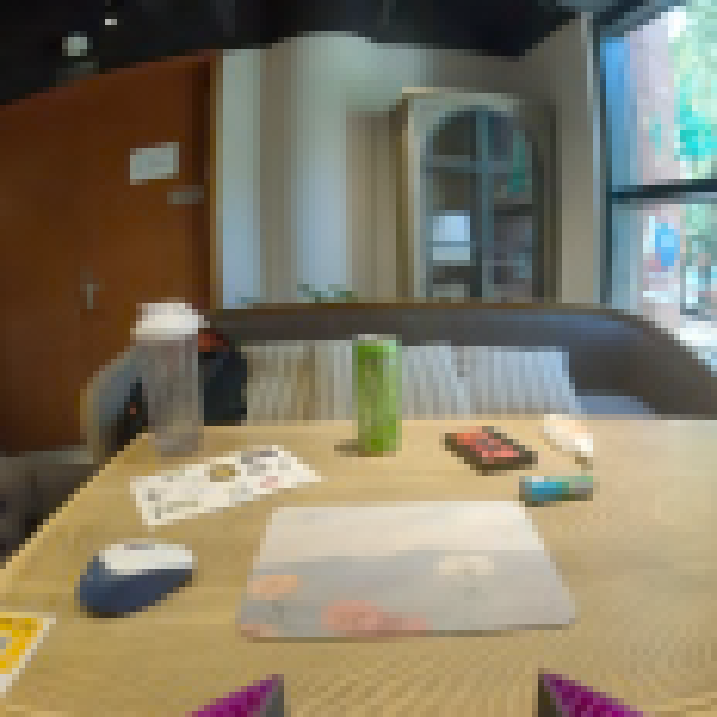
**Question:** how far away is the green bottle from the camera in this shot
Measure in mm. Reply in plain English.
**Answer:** Depth: 691 mm.

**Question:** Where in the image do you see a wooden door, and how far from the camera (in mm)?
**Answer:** [46, 231], 3035 mm

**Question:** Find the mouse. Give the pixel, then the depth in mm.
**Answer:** [139, 577], 386 mm

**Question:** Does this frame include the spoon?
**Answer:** Nope

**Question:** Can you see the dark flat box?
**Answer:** Yep

